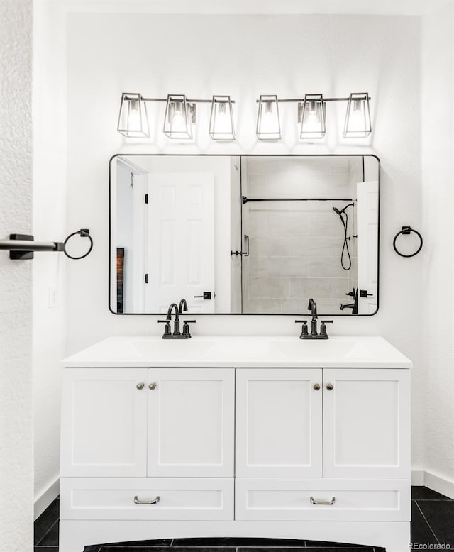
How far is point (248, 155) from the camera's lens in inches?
87.9

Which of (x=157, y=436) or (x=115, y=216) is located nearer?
(x=157, y=436)

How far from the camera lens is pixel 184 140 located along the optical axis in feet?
7.44

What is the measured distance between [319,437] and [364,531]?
0.45m

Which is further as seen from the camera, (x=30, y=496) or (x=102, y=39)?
(x=102, y=39)

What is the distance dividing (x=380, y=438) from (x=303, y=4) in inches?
89.3

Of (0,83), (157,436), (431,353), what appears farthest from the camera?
(431,353)

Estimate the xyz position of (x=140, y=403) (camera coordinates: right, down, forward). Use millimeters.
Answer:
(-372, 546, 1678)

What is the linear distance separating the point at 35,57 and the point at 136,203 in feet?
2.78

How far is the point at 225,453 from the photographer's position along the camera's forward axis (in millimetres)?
1673

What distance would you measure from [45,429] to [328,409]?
1455mm

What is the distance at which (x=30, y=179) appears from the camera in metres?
0.70

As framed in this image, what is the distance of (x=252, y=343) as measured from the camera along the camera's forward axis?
2.11 m

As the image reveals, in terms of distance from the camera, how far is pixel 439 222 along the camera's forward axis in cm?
215

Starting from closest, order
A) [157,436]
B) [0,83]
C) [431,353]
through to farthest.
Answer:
1. [0,83]
2. [157,436]
3. [431,353]

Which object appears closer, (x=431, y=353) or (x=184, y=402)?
(x=184, y=402)

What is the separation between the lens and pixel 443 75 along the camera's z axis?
7.04 ft

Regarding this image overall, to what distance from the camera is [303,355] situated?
2066 millimetres

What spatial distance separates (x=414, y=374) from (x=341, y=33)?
198cm

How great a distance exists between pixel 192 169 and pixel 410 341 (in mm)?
1577

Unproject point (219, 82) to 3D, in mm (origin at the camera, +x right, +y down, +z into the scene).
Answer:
(-43, -1112, 2252)

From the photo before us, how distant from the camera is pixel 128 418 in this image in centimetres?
168

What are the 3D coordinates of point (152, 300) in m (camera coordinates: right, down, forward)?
(-0.43, 0.14, 2.25)
